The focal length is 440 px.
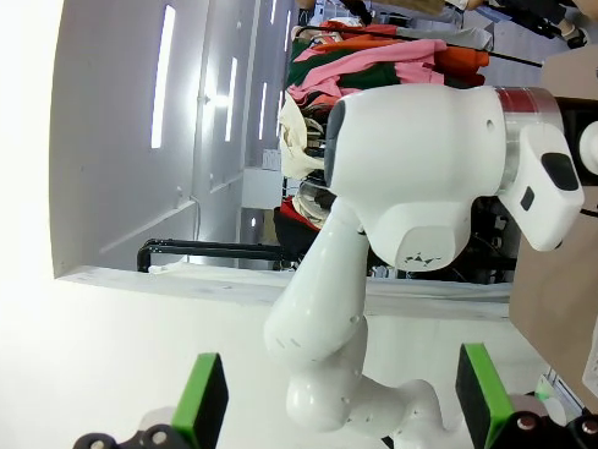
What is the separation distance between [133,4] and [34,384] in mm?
2009

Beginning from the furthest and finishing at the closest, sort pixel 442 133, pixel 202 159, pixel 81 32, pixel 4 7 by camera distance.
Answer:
pixel 202 159, pixel 81 32, pixel 4 7, pixel 442 133

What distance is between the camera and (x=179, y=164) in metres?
3.27

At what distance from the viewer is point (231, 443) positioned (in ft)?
5.49

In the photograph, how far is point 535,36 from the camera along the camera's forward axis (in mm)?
2346

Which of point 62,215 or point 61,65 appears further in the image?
point 62,215

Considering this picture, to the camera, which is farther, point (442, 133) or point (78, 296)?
point (78, 296)

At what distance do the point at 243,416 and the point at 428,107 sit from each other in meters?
1.64

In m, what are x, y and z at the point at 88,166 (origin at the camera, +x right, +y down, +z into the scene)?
(-1.030, -0.280, 1.988)

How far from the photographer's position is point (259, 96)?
5084 millimetres

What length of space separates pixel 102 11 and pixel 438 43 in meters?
1.56

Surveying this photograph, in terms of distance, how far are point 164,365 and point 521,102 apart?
166.7 cm

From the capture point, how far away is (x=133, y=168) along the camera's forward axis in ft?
8.25

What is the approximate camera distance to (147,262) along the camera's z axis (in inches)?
93.53

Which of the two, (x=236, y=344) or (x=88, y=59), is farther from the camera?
(x=88, y=59)

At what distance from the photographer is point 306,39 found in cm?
191.5

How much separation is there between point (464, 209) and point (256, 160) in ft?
16.50

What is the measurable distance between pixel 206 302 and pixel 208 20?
2.64 m

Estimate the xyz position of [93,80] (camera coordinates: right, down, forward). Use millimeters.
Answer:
(-999, -690, 1904)

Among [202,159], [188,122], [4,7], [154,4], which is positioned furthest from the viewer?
[202,159]

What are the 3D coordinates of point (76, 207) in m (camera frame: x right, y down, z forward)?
(-1.052, -0.082, 1.912)

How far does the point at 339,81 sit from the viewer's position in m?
1.72

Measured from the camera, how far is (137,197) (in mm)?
2612
